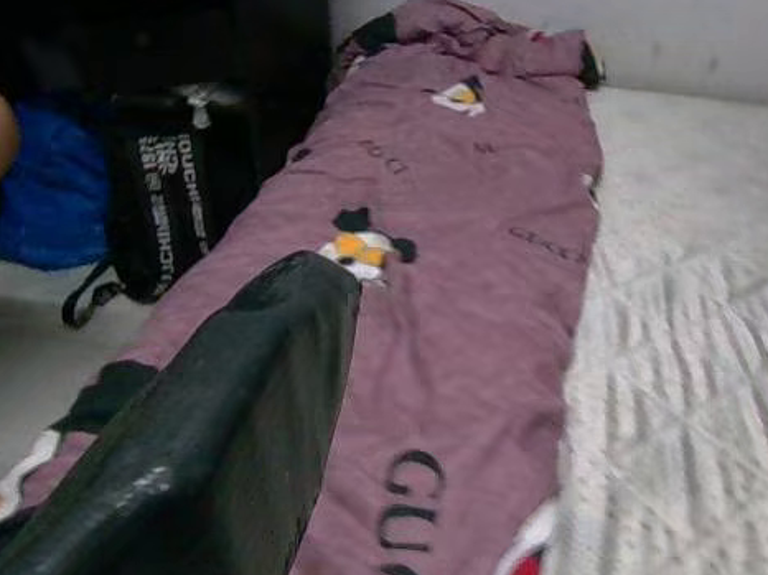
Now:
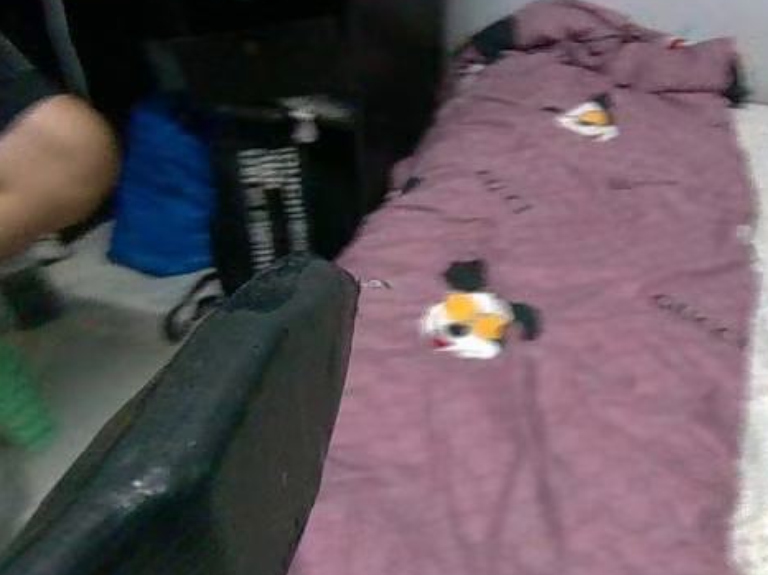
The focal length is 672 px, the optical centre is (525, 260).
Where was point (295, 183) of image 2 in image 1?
[189, 168]
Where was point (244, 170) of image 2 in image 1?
[141, 157]
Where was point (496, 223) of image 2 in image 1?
[378, 180]
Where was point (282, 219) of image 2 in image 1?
[179, 203]
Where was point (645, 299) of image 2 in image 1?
[503, 230]
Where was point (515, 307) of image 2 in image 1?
[394, 241]
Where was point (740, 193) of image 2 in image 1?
[588, 153]
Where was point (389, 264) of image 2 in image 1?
[286, 216]
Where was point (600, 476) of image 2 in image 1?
[461, 348]
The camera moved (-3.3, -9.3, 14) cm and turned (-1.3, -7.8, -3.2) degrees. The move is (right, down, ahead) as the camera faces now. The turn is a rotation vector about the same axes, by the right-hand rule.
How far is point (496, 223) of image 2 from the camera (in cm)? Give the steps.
Match in image 1: (378, 180)
Lens distortion: small
Without the rotation = (378, 180) rotated by (1.3, 7.8, 3.2) degrees = (476, 161)
Parallax in y = 161 - 223 = -62 px
Pixels from centre = 161 - 260 = -99 px
Depth = (focal length * move down - pixels from centre * move ahead) / parallax = (672 * (-9.3) - (-99) * 14) / (-62) = (-6249.6 - (-1386)) / (-62) = -4863.6 / (-62) = 78.4 cm
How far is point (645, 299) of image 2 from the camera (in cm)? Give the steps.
Match in image 1: (503, 230)
Lens distortion: small
Without the rotation = (503, 230) rotated by (1.3, 7.8, 3.2) degrees = (597, 216)
Parallax in y = 216 - 299 = -83 px
Pixels from centre = 216 - 260 = -44 px
Depth = (focal length * move down - pixels from centre * move ahead) / parallax = (672 * (-9.3) - (-44) * 14) / (-83) = (-6249.6 - (-616)) / (-83) = -5633.6 / (-83) = 67.9 cm
